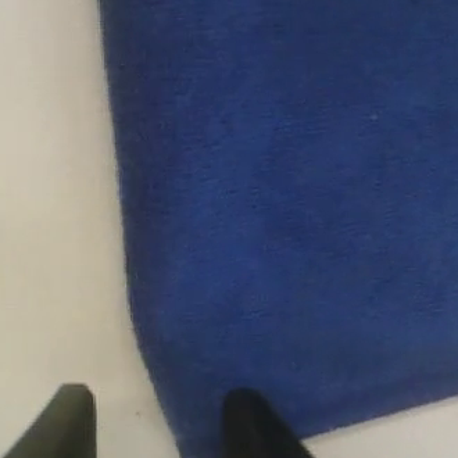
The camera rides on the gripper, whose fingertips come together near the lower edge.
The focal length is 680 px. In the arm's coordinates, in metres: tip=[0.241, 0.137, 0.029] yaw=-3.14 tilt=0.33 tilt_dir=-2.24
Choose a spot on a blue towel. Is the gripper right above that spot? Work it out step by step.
Blue towel: at (360, 138)
Spot straight below the gripper: (133, 404)
Error right in the image ≈ 0.045 m
Error up in the image ≈ 0.056 m
Image right, in the arm's axes = (cos(yaw), sin(yaw)) = (cos(-3.14), sin(-3.14)) = (-1.000, -0.002)
Image up, in the arm's axes = (-sin(yaw), cos(yaw)) = (0.002, -1.000)
Move = error right × image right + error up × image up = 0.045 × (-1.000, -0.002) + 0.056 × (0.002, -1.000) = (-0.045, -0.056) m
New position = tip + move = (0.241, 0.137) + (-0.045, -0.056) = (0.196, 0.081) m
Length of the move = √((-0.045)² + (-0.056)²) = 0.072 m
Lined up (within 0.02 m)? 0.072 ≥ 0.02, so no
